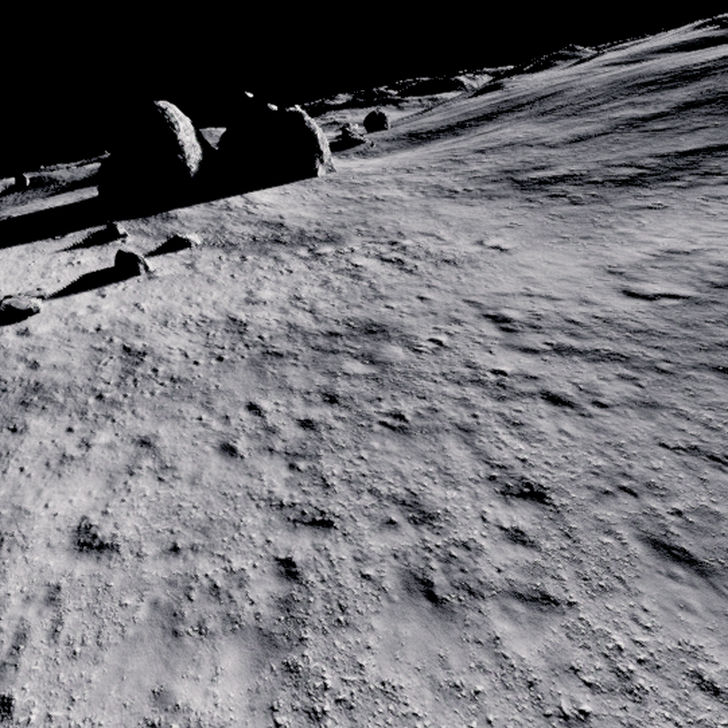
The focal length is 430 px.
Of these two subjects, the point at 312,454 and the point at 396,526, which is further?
the point at 312,454

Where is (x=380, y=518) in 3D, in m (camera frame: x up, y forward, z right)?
(-2.99, 8.15, 0.33)

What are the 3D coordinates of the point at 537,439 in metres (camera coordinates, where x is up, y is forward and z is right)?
(-1.69, 9.34, 3.89)

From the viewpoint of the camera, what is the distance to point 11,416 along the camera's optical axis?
41.5 ft

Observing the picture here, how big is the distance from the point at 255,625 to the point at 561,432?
7219 mm

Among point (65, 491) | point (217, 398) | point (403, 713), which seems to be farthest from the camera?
point (217, 398)

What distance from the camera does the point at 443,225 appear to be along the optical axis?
2522cm

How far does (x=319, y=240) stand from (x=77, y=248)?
45.9 ft

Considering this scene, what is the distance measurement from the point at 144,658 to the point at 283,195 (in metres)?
35.2

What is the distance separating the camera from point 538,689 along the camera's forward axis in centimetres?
536

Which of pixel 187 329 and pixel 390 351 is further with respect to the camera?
pixel 187 329

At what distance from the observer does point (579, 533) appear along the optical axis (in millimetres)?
7202

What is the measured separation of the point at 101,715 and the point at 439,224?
24921mm

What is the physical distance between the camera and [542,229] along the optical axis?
21.6 metres

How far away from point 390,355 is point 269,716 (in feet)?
31.3

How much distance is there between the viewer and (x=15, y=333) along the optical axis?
17.4 metres

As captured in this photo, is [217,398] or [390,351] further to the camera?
[390,351]

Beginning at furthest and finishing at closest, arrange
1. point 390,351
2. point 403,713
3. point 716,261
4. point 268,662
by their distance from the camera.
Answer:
1. point 716,261
2. point 390,351
3. point 268,662
4. point 403,713

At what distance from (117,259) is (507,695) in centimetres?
2364

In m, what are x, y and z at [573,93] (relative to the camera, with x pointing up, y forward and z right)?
(38.90, 62.74, 30.44)

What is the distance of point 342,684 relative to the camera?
19.1 feet

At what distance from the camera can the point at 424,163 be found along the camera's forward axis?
42.4 m

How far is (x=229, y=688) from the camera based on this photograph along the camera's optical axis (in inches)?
236
